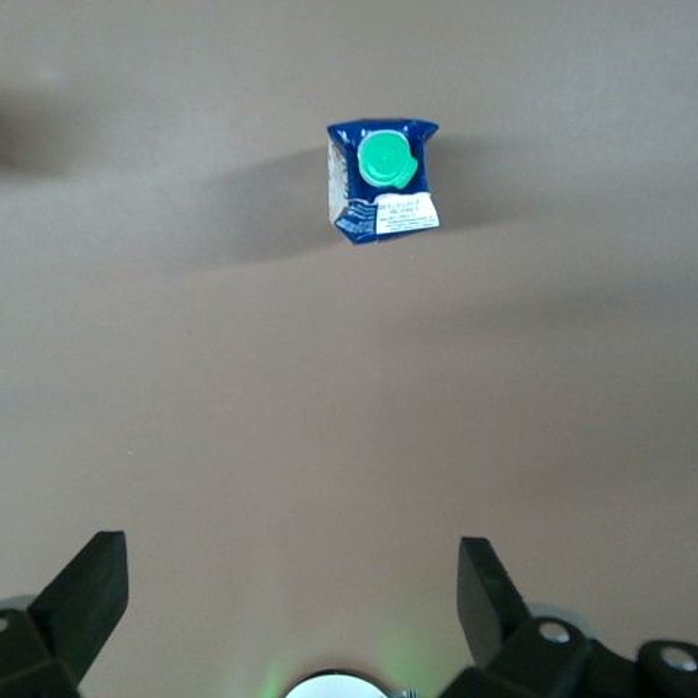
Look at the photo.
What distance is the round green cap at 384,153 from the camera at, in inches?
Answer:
13.1 inches
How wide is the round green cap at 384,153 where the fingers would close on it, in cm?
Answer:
3.3 centimetres
